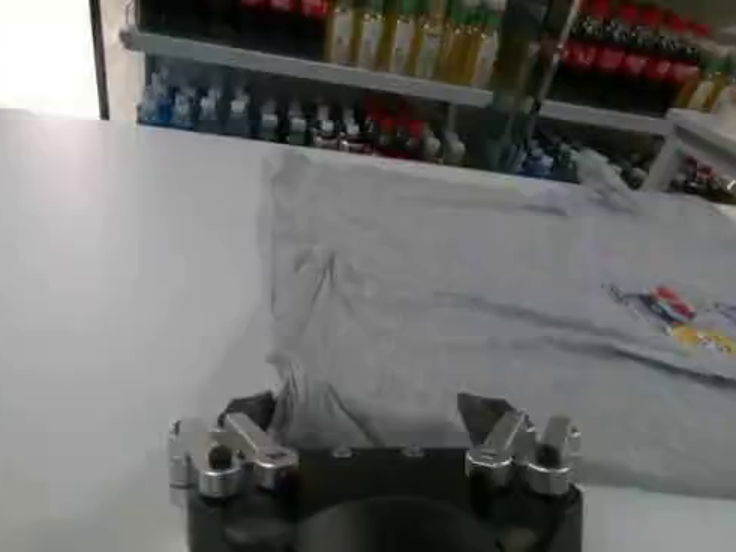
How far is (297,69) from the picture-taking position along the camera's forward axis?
1.16 metres

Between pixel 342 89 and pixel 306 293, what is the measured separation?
122.0cm

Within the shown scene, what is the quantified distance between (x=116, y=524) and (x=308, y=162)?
36.9cm

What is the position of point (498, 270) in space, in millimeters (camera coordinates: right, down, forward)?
(99, -4, 387)

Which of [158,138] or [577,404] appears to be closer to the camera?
[577,404]

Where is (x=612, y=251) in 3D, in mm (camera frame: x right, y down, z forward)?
(221, -22, 462)

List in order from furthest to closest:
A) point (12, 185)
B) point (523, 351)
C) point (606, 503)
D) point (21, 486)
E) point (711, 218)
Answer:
point (711, 218), point (12, 185), point (523, 351), point (606, 503), point (21, 486)

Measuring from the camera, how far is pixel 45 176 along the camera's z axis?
1.202 ft

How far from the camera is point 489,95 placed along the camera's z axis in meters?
1.27

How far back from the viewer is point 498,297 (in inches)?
13.98

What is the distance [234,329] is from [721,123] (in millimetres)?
1265

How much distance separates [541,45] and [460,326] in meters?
1.04

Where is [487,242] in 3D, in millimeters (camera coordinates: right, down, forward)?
(100, -28, 425)

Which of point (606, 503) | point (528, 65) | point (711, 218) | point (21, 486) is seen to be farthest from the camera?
point (528, 65)

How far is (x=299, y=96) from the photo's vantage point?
140.5 centimetres

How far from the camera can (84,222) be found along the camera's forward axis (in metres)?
0.33

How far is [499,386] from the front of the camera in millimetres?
278

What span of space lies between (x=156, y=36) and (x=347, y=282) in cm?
102.7

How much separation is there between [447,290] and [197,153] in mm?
268

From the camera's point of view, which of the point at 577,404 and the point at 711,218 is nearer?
the point at 577,404

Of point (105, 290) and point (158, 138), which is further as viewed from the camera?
point (158, 138)

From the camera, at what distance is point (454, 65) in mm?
1245

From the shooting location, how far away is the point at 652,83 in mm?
1358
